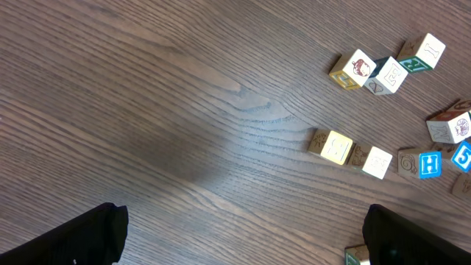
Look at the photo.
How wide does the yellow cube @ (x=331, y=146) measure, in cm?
About 4.0cm.
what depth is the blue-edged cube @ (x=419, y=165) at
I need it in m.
Close to 0.284m.
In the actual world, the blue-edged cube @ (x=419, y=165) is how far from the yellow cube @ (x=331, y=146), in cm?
That's roughly 12.1cm.
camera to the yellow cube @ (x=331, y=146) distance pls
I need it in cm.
Approximately 26.1cm.
